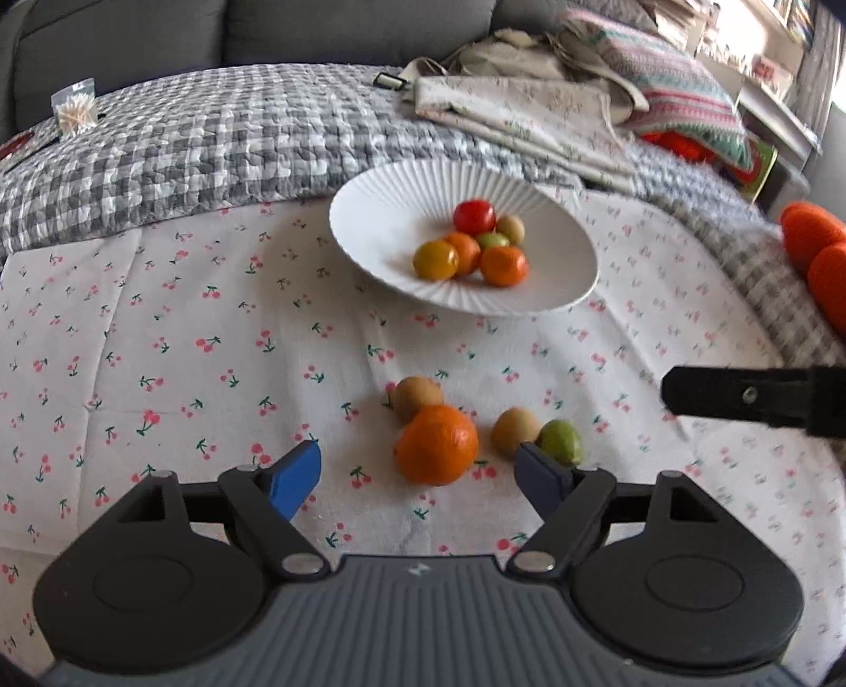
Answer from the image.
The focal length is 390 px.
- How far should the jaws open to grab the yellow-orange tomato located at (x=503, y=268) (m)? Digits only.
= 0.036
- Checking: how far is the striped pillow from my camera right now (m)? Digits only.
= 0.462
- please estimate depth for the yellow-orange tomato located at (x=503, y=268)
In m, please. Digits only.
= 0.272
